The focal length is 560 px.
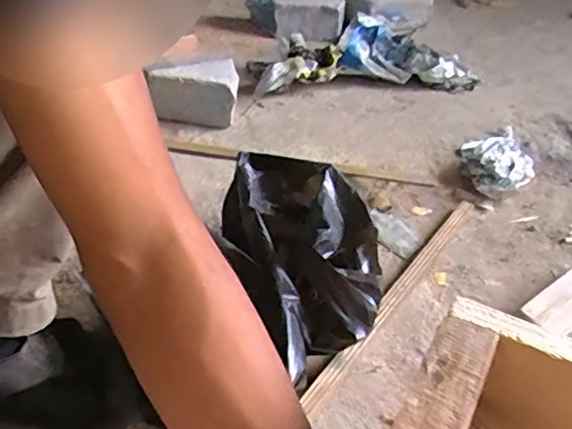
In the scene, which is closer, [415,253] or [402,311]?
[402,311]

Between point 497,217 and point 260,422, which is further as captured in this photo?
point 497,217

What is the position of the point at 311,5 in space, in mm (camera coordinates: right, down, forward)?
(56, -452, 1215)

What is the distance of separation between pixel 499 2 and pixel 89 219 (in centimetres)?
149.2

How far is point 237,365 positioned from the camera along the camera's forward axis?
11.97 inches

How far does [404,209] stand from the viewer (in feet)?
2.592

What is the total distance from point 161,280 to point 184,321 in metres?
0.025

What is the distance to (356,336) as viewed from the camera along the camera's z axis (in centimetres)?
53.4

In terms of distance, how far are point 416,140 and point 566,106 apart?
0.404 meters

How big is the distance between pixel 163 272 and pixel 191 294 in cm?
1.9

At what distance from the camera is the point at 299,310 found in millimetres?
558

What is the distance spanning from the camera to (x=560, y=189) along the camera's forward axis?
873 mm

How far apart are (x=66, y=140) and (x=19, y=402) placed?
0.984ft

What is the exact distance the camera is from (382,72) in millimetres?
1019

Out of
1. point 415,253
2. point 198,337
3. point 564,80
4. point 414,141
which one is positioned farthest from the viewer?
point 564,80

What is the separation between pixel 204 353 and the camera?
0.302 meters

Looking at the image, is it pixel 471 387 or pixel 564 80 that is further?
pixel 564 80

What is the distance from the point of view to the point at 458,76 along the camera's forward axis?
1094mm

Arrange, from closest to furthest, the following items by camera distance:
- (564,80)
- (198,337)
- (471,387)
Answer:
(471,387), (198,337), (564,80)

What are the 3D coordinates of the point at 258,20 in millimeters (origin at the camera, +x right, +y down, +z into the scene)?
(-59, -414, 1211)

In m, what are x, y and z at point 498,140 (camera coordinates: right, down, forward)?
(0.330, -0.116, 0.860)

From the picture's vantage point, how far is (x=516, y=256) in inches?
28.34

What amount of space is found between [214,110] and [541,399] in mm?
659
